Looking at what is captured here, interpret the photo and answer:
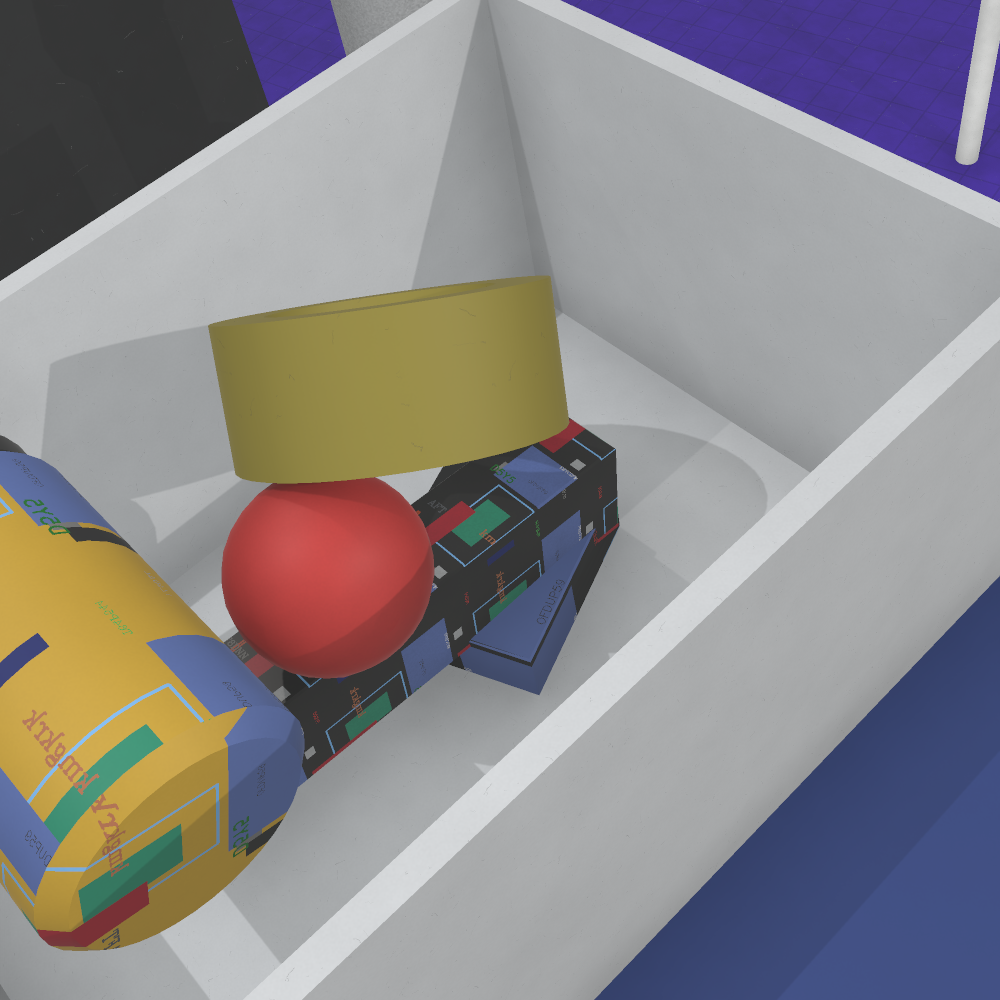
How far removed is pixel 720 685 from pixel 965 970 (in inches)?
6.05

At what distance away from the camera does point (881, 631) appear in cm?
41.9

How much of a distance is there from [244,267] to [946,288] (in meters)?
0.252

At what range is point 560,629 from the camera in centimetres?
49.0

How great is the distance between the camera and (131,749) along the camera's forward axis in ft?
1.022

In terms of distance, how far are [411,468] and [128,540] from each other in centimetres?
19.6

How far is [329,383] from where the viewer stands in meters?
0.363

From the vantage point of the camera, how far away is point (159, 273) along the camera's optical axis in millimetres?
454

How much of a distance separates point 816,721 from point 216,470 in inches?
10.33

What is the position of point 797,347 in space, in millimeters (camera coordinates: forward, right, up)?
(481, 113, 58)

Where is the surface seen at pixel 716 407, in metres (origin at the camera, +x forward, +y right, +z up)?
(0.555, 0.095, 0.041)

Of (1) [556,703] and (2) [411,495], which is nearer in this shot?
(1) [556,703]

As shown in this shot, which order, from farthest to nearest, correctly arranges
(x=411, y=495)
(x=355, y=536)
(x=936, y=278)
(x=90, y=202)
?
(x=90, y=202), (x=411, y=495), (x=936, y=278), (x=355, y=536)

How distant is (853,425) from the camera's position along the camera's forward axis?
19.12 inches

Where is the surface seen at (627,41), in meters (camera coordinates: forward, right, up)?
(0.449, 0.045, 0.163)

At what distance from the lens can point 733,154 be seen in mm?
437

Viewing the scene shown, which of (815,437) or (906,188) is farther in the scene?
(815,437)

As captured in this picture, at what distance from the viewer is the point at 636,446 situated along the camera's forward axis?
0.553 m

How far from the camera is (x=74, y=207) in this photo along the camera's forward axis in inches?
31.36

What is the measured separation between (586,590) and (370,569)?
5.97 inches

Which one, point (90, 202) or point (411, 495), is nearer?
point (411, 495)

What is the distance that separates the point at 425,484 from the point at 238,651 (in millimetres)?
152

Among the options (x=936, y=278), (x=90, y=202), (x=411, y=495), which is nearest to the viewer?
(x=936, y=278)
